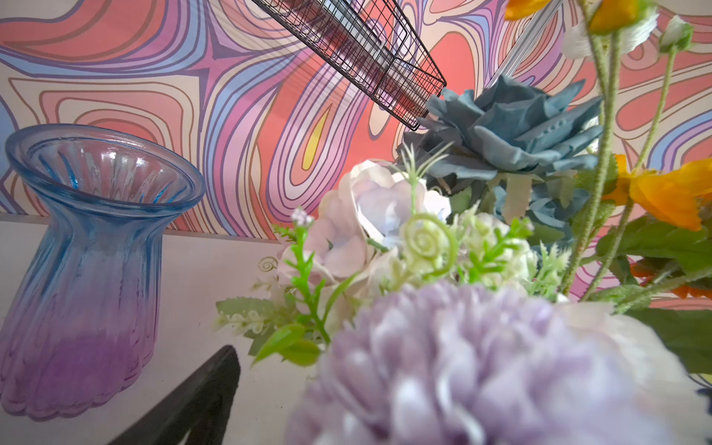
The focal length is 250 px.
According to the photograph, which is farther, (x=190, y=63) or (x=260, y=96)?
(x=260, y=96)

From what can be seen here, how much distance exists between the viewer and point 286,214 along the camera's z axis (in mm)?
623

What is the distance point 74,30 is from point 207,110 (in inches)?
6.00

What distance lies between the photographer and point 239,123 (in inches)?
17.94

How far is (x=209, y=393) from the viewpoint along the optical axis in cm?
7.7

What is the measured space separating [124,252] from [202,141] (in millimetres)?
310

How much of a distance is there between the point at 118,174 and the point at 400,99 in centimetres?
56.8

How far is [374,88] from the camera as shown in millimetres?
543

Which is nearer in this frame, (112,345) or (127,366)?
(112,345)

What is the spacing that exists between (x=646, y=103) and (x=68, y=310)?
1.00 m

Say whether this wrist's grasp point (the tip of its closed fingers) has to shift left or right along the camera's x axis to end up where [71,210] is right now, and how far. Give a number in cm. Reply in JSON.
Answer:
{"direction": "left", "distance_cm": 16.5}

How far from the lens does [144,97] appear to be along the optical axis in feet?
1.19

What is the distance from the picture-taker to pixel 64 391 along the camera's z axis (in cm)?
20.6

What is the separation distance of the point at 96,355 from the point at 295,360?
0.781 ft

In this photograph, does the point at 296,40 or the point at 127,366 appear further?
the point at 296,40

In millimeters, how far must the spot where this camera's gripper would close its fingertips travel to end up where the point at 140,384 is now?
308

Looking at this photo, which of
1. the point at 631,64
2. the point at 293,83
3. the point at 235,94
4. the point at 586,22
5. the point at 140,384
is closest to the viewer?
the point at 586,22

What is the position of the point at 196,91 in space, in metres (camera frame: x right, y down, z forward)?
(-0.258, -0.189, 0.395)

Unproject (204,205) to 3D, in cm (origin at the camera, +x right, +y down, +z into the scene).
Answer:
(-30.7, -2.3, 49.5)

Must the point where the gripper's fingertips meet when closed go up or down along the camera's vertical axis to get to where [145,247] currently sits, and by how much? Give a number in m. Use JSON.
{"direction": "up", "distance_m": 0.030}

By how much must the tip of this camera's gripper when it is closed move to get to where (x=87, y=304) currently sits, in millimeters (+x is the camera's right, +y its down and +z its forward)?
(-201, 9, 91)

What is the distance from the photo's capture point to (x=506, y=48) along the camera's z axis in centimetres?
74.3

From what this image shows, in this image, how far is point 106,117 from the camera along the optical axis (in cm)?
35.2

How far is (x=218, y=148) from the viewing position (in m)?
0.46

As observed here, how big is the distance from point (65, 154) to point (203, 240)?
1.086 ft

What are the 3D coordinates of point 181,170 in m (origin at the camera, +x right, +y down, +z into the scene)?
(-0.157, -0.040, 0.220)

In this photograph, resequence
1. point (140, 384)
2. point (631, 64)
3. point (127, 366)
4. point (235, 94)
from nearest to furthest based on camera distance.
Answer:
point (127, 366), point (140, 384), point (235, 94), point (631, 64)
